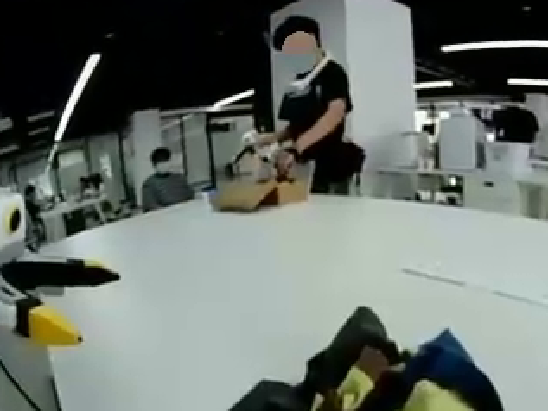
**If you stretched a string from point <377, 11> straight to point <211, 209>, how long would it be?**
267 cm

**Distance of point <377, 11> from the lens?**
307 cm

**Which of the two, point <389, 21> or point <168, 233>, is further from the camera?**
Point <389, 21>

